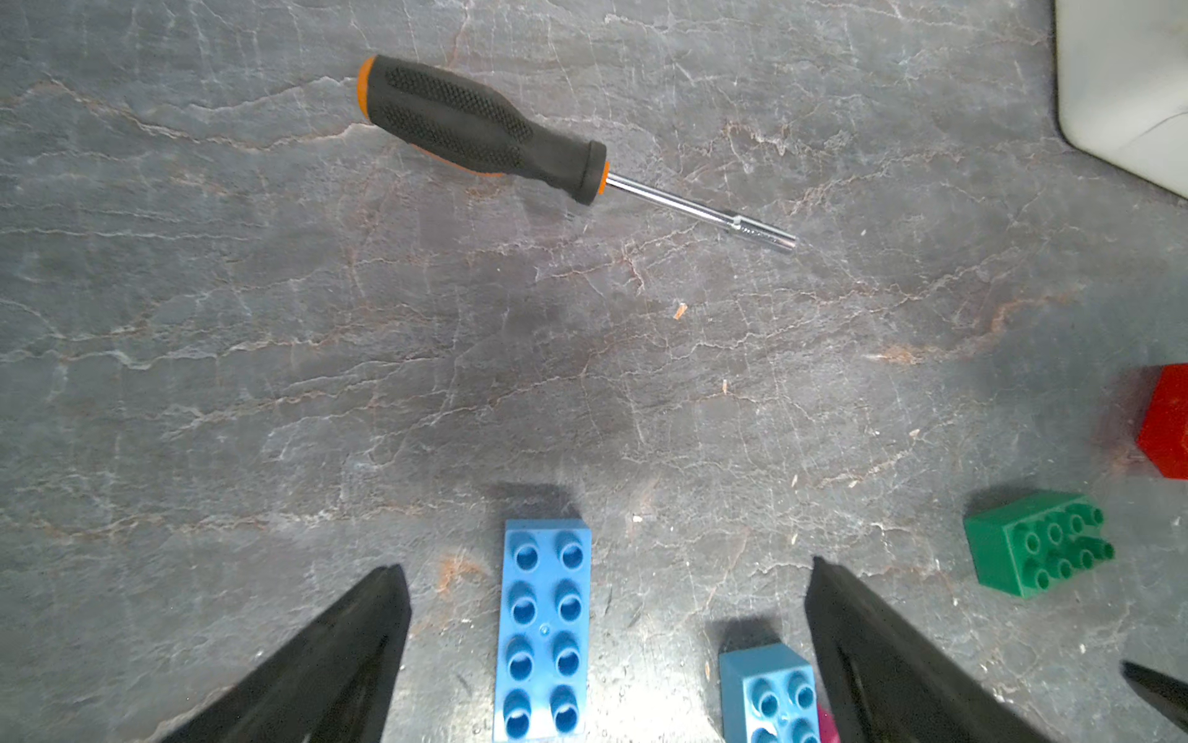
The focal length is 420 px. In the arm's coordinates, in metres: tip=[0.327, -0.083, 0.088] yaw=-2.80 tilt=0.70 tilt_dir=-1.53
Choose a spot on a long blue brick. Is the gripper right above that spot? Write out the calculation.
Long blue brick: at (542, 630)
Going straight down, the gripper lands at: (562, 544)
Gap right in the picture ≈ -0.005 m
Gap up in the picture ≈ -0.027 m
Picture right, in the arm's axes = (cos(yaw), sin(yaw)) = (cos(-2.80), sin(-2.80)) = (-0.942, -0.335)
Picture up, in the arm's axes = (-sin(yaw), cos(yaw)) = (0.335, -0.942)
Move = gap right × picture right + gap up × picture up = -0.005 × (-0.942, -0.335) + (-0.027) × (0.335, -0.942) = (-0.004, 0.027) m
New position = tip + move = (0.327, -0.083) + (-0.004, 0.027) = (0.323, -0.056) m
Distance to move = √((-0.004)² + 0.027²) = 0.027 m
Lined up (within 0.02 m)? 0.027 ≥ 0.02, so no
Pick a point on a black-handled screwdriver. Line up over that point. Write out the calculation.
Black-handled screwdriver: at (481, 122)
Going straight down, the gripper lands at: (562, 544)
Gap right in the picture ≈ -0.035 m
Gap up in the picture ≈ 0.143 m
Picture right, in the arm's axes = (cos(yaw), sin(yaw)) = (cos(-2.80), sin(-2.80)) = (-0.942, -0.335)
Picture up, in the arm's axes = (-sin(yaw), cos(yaw)) = (0.335, -0.942)
Move = gap right × picture right + gap up × picture up = -0.035 × (-0.942, -0.335) + 0.143 × (0.335, -0.942) = (0.081, -0.123) m
New position = tip + move = (0.327, -0.083) + (0.081, -0.123) = (0.408, -0.206) m
Distance to move = √(0.081² + (-0.123)²) = 0.147 m
Lined up already (within 0.02 m)? 0.147 ≥ 0.02, so no
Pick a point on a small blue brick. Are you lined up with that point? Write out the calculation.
Small blue brick: at (768, 695)
Going straight down, the gripper lands at: (562, 544)
Gap right in the picture ≈ 0.079 m
Gap up in the picture ≈ -0.055 m
Picture right, in the arm's axes = (cos(yaw), sin(yaw)) = (cos(-2.80), sin(-2.80)) = (-0.942, -0.335)
Picture up, in the arm's axes = (-sin(yaw), cos(yaw)) = (0.335, -0.942)
Move = gap right × picture right + gap up × picture up = 0.079 × (-0.942, -0.335) + (-0.055) × (0.335, -0.942) = (-0.093, 0.025) m
New position = tip + move = (0.327, -0.083) + (-0.093, 0.025) = (0.234, -0.058) m
Distance to move = √((-0.093)² + 0.025²) = 0.096 m
Lined up (within 0.02 m)? 0.096 ≥ 0.02, so no
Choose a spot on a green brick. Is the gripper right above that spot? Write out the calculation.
Green brick: at (1041, 543)
Going straight down, the gripper lands at: (562, 544)
Gap right in the picture ≈ 0.232 m
Gap up in the picture ≈ -0.011 m
Picture right, in the arm's axes = (cos(yaw), sin(yaw)) = (cos(-2.80), sin(-2.80)) = (-0.942, -0.335)
Picture up, in the arm's axes = (-sin(yaw), cos(yaw)) = (0.335, -0.942)
Move = gap right × picture right + gap up × picture up = 0.232 × (-0.942, -0.335) + (-0.011) × (0.335, -0.942) = (-0.222, -0.067) m
New position = tip + move = (0.327, -0.083) + (-0.222, -0.067) = (0.105, -0.150) m
Distance to move = √((-0.222)² + (-0.067)²) = 0.232 m
Lined up (within 0.02 m)? 0.232 ≥ 0.02, so no
